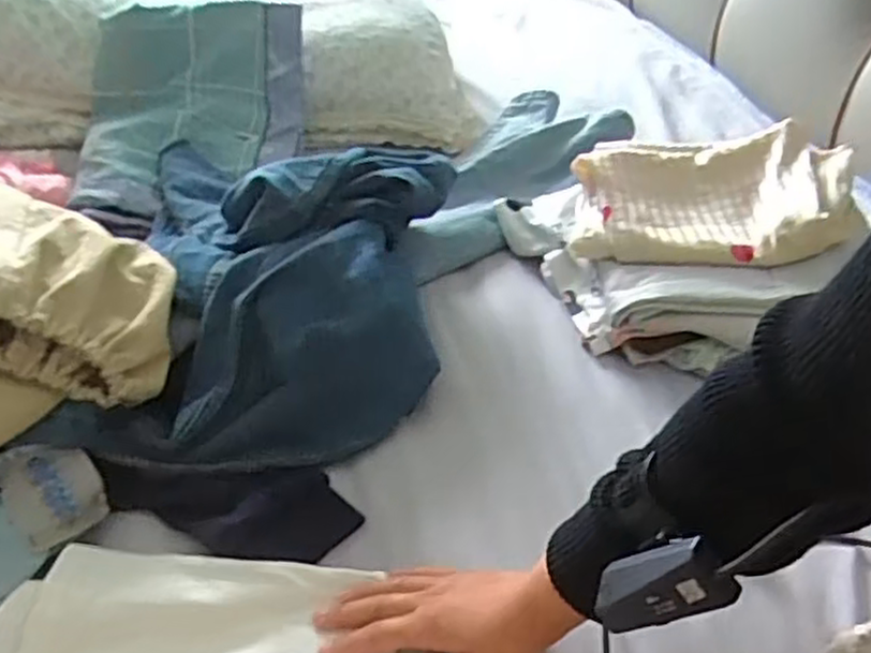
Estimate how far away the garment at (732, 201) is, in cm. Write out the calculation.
Edges: (567, 239), (854, 201)
True size ≈ 28.6 cm
Size in the image = √((854 - 567)² + (239 - 201)²) = 290 px
Focal length ≈ 790 px
Distance from the camera = focal length · true size / size in the image = 790 · 28.6 / 290 = 77.9 cm
